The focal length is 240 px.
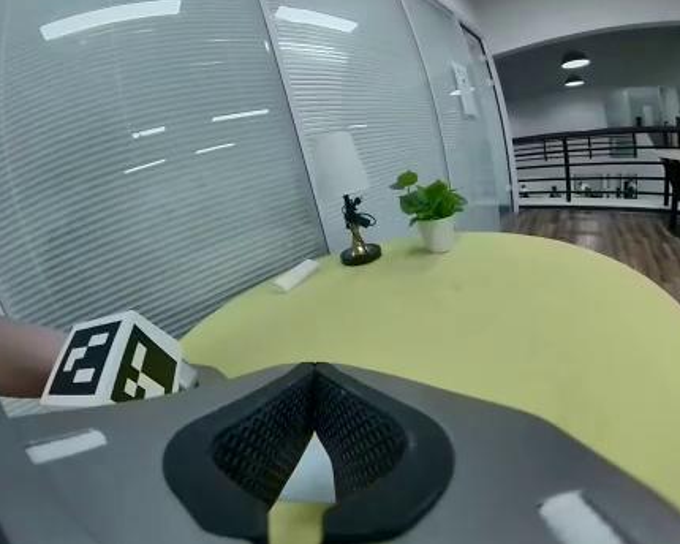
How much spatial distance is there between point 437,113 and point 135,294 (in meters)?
1.865

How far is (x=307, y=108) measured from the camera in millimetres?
775

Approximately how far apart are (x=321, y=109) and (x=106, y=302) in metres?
1.004

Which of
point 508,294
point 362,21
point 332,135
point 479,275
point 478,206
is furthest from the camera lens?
point 478,206

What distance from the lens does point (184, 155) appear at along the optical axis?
1.845 feet

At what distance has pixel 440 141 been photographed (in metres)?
1.399

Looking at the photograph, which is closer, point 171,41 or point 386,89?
point 171,41

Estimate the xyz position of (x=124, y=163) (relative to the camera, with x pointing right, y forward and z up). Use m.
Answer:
(-0.591, 0.461, 0.282)

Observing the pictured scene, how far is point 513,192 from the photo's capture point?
8.905ft

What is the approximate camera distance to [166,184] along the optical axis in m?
0.552

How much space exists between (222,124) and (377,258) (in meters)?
0.648

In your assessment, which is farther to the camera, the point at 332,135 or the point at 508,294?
the point at 332,135

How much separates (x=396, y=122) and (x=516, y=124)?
319.1 cm

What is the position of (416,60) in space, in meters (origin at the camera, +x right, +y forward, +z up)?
(0.527, 1.154, 1.317)

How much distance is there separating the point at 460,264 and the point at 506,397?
1.197 feet

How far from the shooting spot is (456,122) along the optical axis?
60.25 inches

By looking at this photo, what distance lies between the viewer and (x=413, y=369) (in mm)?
321

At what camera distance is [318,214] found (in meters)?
0.903

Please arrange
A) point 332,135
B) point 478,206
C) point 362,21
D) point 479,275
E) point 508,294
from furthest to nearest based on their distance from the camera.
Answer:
1. point 478,206
2. point 362,21
3. point 332,135
4. point 479,275
5. point 508,294

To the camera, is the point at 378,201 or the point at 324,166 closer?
the point at 324,166

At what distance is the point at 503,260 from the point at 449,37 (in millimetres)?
2270

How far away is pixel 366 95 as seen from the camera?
0.943 m

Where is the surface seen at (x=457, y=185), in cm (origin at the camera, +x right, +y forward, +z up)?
(88.2, 161.6, 61.4)
